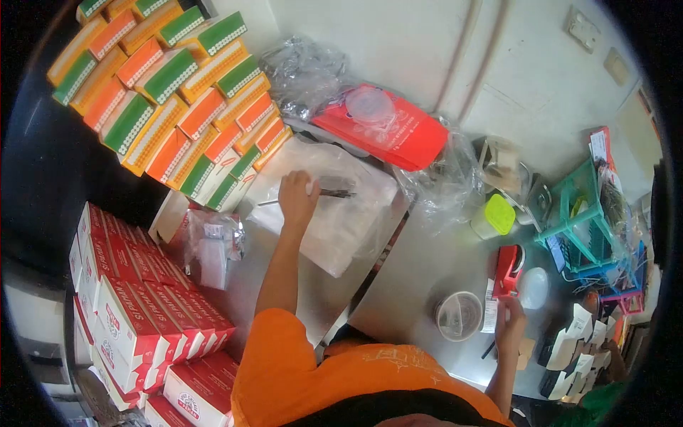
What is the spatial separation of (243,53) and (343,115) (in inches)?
13.48

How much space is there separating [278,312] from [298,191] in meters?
0.24

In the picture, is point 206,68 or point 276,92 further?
point 276,92

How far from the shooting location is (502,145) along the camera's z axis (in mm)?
521

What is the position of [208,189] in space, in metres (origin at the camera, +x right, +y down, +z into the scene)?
(-0.341, -0.071, 0.527)

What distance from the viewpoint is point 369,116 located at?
0.59 meters

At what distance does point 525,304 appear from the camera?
1.438 feet

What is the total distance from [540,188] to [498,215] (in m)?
0.28

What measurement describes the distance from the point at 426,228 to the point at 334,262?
274 mm

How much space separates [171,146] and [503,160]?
86.8 cm

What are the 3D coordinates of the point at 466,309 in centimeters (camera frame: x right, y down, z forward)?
(33.5, 23.6, 44.0)

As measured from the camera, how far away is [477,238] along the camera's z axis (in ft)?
2.08

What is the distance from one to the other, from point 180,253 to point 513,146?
1162 mm

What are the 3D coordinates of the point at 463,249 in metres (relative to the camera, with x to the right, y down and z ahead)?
(0.427, 0.112, 0.628)

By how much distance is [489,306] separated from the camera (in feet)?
1.55

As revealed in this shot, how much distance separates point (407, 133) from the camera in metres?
0.57

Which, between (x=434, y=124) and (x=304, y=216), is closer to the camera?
(x=304, y=216)

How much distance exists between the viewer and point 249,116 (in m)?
0.50

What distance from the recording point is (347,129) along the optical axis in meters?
0.59

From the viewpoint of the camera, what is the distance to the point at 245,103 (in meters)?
0.46
